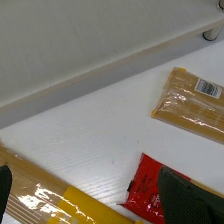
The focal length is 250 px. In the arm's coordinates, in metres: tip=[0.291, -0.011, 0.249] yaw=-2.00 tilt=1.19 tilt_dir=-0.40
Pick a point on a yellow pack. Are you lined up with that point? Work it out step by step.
Yellow pack: at (60, 219)
Where the gripper would land if lowered straight down: (100, 200)
Error right in the picture ≈ -0.056 m
Error up in the picture ≈ -0.028 m
Picture right, in the arm's axes = (cos(yaw), sin(yaw)) = (cos(-2.00), sin(-2.00)) = (-0.416, -0.909)
Picture up, in the arm's axes = (-sin(yaw), cos(yaw)) = (0.909, -0.416)
Move = error right × picture right + error up × picture up = -0.056 × (-0.416, -0.909) + (-0.028) × (0.909, -0.416) = (-0.002, 0.063) m
Target = tip + move = (0.291, -0.011) + (-0.002, 0.063) = (0.289, 0.052) m
Distance to move = √((-0.002)² + 0.063²) = 0.063 m
Lined up (within 0.02 m)? 0.063 ≥ 0.02, so no
